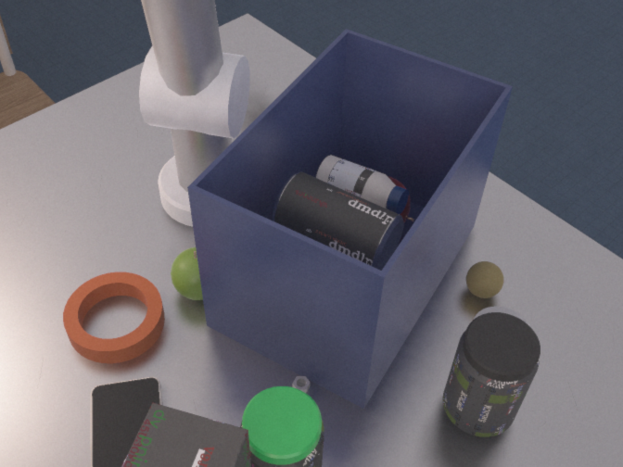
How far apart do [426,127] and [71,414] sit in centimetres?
50.4

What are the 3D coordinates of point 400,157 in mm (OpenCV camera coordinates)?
(111, -94, 938)

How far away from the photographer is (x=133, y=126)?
1071 millimetres

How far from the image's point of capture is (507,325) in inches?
27.96

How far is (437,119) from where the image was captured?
0.87 meters

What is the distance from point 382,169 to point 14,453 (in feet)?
1.76

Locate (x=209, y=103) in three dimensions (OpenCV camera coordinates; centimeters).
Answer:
(-11.0, -14.0, 81.1)

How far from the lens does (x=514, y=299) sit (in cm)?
88.2

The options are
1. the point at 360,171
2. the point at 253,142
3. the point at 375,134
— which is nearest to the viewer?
the point at 253,142

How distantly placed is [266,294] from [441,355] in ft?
0.73

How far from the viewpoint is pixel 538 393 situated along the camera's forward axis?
31.51 inches

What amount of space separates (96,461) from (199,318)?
0.639ft

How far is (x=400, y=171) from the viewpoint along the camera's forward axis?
954 millimetres

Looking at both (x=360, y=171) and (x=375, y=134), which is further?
(x=375, y=134)

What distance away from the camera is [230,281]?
0.75m

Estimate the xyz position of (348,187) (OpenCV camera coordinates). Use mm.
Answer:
(41, -51, 838)

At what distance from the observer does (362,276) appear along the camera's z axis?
63.3cm

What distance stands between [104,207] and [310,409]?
0.47 metres

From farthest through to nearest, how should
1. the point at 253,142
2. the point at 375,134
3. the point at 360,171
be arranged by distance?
1. the point at 375,134
2. the point at 360,171
3. the point at 253,142

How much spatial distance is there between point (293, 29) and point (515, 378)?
7.891 ft

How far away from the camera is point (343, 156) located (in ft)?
3.25

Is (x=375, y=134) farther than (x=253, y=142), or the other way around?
(x=375, y=134)
